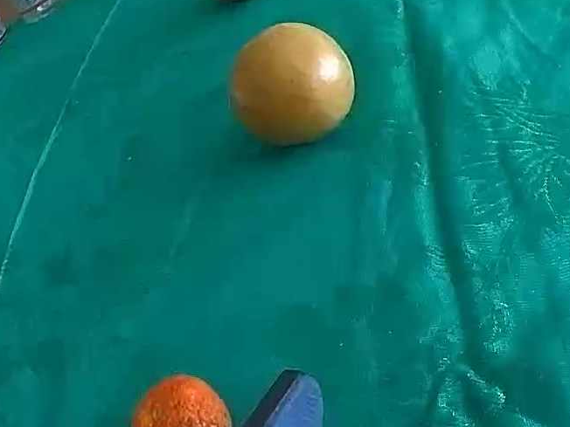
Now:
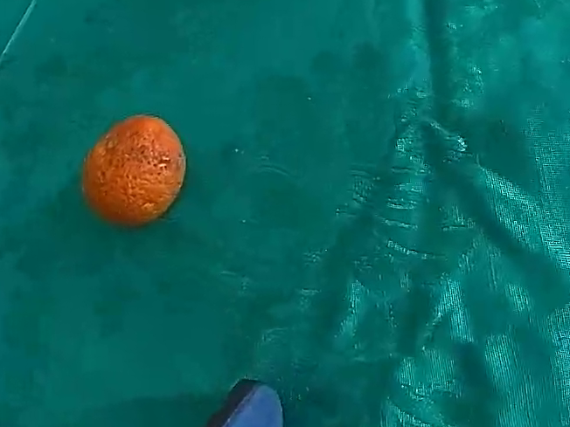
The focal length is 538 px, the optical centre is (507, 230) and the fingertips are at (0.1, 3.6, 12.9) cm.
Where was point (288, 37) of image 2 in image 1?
[302, 262]
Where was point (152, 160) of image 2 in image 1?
out of view
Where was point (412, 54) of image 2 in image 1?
[434, 285]
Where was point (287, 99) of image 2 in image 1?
[314, 337]
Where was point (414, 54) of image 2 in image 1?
[436, 286]
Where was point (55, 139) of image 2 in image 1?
[79, 359]
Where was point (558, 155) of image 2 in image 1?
out of view
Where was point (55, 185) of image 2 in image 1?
[91, 412]
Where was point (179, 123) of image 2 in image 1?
[211, 365]
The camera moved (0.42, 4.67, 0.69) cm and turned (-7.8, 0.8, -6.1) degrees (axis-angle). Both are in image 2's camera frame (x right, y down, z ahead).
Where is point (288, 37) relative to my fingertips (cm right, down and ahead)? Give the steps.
Match in image 1: (302, 262)
Lens distortion: too large to triangulate
Depth ≈ 16.4 cm
Right of the camera ≈ -7.4 cm
Down from the camera ≈ -6.6 cm
Offset = (right, down, depth) - fingertips = (-7.4, -6.6, 16.4) - (0.1, 3.6, 12.9) = (-7.5, -10.2, 3.5) cm
Would closing now pinch that exact spot? no
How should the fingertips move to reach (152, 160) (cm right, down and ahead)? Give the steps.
Match in image 1: out of view, so can't triangulate
Depth ≈ 11.9 cm
Right of the camera ≈ -9.4 cm
Down from the camera ≈ -1.9 cm
Offset = (right, down, depth) - fingertips = (-9.4, -1.9, 11.9) - (0.1, 3.6, 12.9) = (-9.5, -5.5, -1.0) cm
Would closing now pinch that exact spot? no
